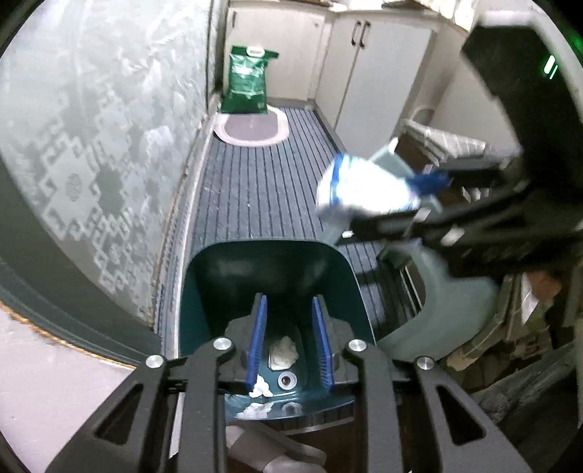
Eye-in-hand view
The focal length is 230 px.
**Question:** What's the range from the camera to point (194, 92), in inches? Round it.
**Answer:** 24

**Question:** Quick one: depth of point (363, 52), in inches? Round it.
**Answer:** 27

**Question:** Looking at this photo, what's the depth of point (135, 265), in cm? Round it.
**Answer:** 30

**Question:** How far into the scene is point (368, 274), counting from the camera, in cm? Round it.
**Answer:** 65

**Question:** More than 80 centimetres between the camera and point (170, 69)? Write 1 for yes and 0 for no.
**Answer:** 0

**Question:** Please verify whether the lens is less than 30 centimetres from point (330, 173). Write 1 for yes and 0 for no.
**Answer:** 1

